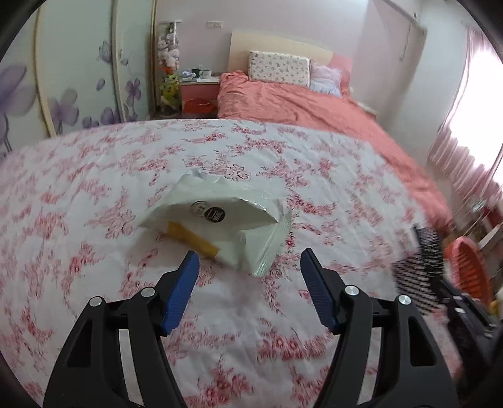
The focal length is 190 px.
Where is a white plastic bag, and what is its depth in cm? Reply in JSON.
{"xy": [236, 224], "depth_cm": 16.7}
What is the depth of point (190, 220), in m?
0.16
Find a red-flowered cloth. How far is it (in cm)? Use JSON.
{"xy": [250, 342], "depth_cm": 12.2}
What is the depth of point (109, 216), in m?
0.18
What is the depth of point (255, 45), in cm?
158.0
